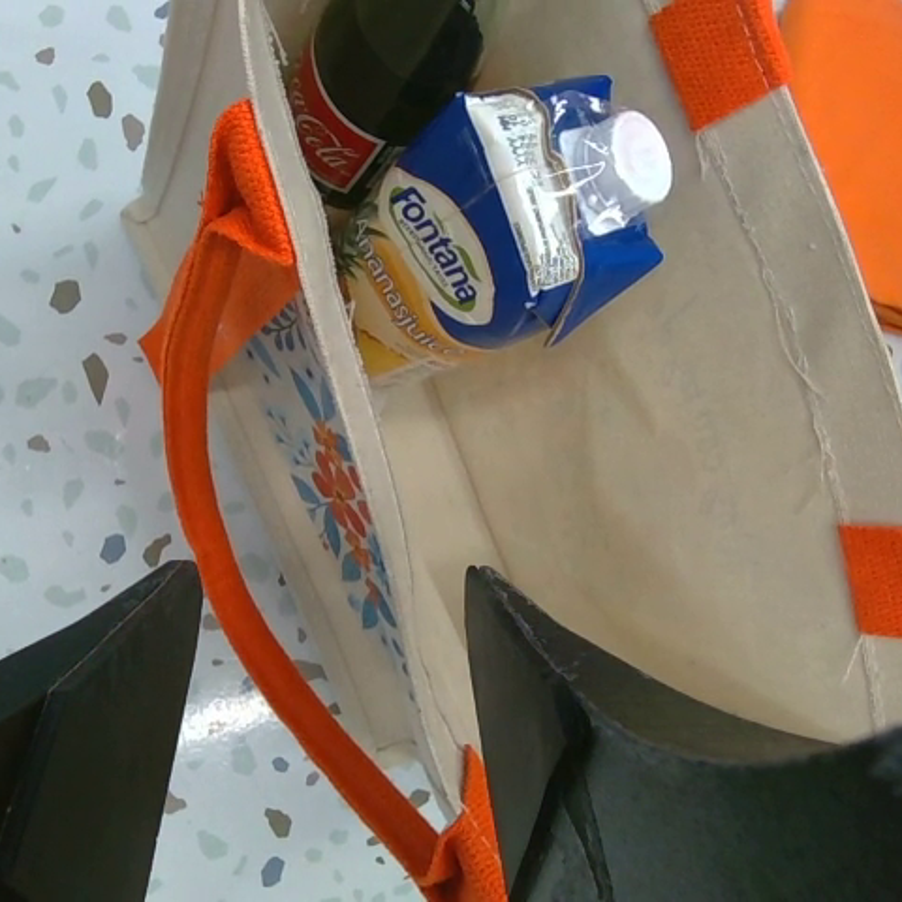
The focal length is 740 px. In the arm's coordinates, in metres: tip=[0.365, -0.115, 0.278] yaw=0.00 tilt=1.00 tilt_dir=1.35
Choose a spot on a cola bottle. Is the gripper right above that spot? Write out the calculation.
Cola bottle: at (369, 83)
Going straight down, the gripper lands at: (191, 557)
Error right in the image ≈ 0.034 m
Error up in the image ≈ 0.161 m
Image right, in the arm's axes = (cos(yaw), sin(yaw)) = (cos(0.00), sin(0.00)) = (1.000, 0.000)
Image up, in the arm's axes = (-sin(yaw), cos(yaw)) = (0.000, 1.000)
Move = error right × image right + error up × image up = 0.034 × (1.000, 0.000) + 0.161 × (0.000, 1.000) = (0.034, 0.161) m
New position = tip + move = (0.365, -0.115) + (0.034, 0.161) = (0.399, 0.046) m
Distance to move = √(0.034² + 0.161²) = 0.165 m
Lined up (within 0.02 m)? 0.165 ≥ 0.02, so no
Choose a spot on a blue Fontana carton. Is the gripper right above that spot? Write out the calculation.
Blue Fontana carton: at (510, 207)
Going straight down, the gripper lands at: (191, 557)
Error right in the image ≈ 0.062 m
Error up in the image ≈ 0.102 m
Image right, in the arm's axes = (cos(yaw), sin(yaw)) = (cos(0.00), sin(0.00)) = (1.000, 0.000)
Image up, in the arm's axes = (-sin(yaw), cos(yaw)) = (0.000, 1.000)
Move = error right × image right + error up × image up = 0.062 × (1.000, 0.000) + 0.102 × (0.000, 1.000) = (0.062, 0.102) m
New position = tip + move = (0.365, -0.115) + (0.062, 0.102) = (0.427, -0.013) m
Distance to move = √(0.062² + 0.102²) = 0.119 m
Lined up (within 0.02 m)? 0.119 ≥ 0.02, so no
